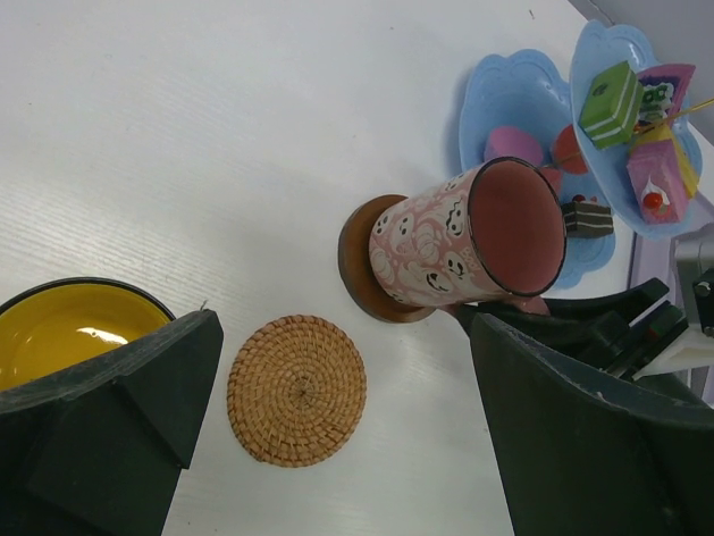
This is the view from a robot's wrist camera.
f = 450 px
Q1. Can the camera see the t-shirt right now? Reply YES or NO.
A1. NO

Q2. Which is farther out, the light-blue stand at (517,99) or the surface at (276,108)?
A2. The light-blue stand at (517,99)

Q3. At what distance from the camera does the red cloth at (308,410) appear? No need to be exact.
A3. Can't see any red cloth

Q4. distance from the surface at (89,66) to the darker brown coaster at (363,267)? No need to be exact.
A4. 230 mm

